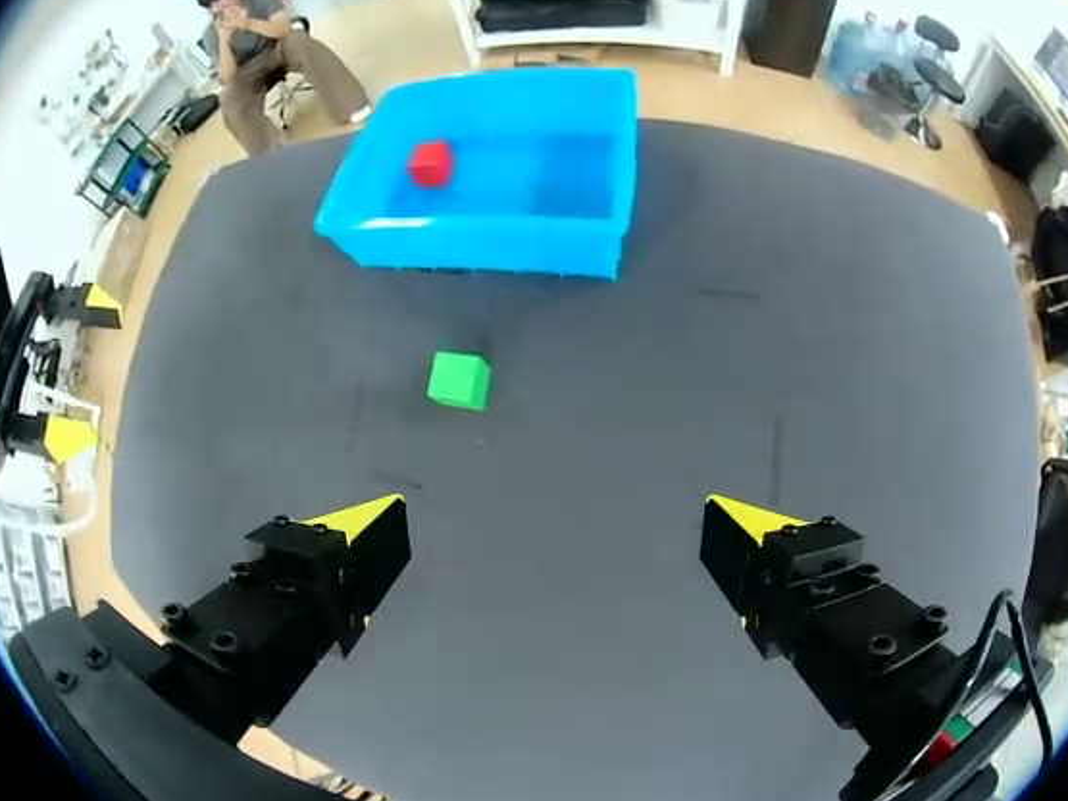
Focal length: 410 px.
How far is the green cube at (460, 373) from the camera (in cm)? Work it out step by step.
Physical span ≈ 3.5 cm
Edges: (454, 408), (464, 353)
Span in the image = √((464 - 454)² + (408 - 353)²) = 56 px
Distance = focal length × physical span / span in the image = 410 × 3.5 / 56 = 25.6 cm
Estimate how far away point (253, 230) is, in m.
0.355
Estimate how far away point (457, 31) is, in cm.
162.1
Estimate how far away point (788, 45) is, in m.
1.170
